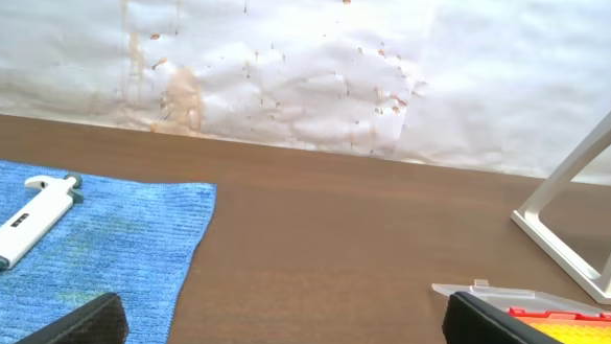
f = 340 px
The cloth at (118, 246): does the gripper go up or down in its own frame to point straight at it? down
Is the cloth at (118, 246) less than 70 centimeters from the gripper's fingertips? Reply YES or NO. YES
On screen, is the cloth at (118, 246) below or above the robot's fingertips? above
